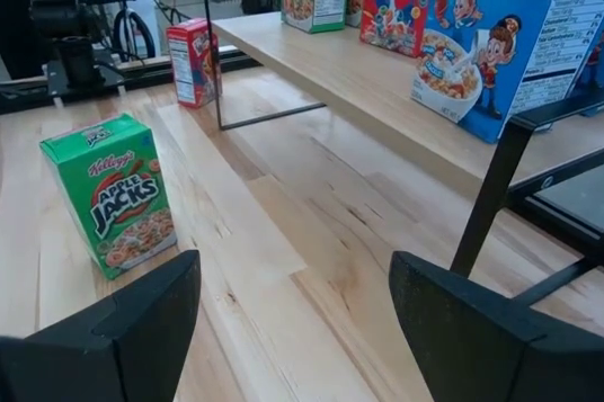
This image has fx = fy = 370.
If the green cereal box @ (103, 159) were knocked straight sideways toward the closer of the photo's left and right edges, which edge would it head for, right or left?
left
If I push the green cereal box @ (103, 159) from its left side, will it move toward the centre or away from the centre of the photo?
toward the centre
